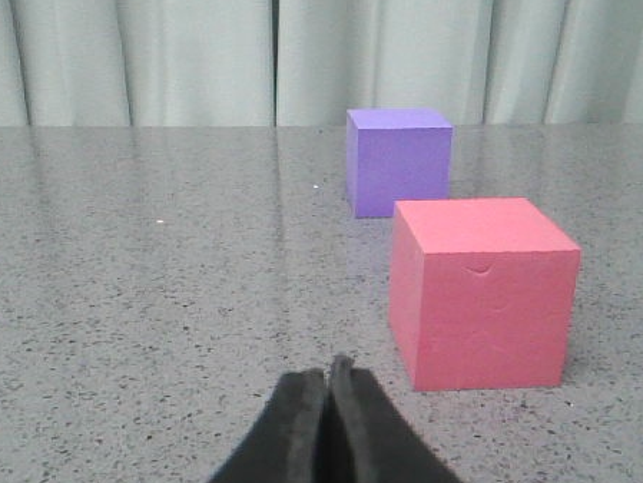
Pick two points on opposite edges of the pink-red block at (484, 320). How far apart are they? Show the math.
Physical size ≈ 8.3 cm
Edges: (484, 198), (484, 387)
Size in pixels = 387 - 198 = 189 px
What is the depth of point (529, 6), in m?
0.685
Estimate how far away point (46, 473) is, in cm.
23.5
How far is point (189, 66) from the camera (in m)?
0.688
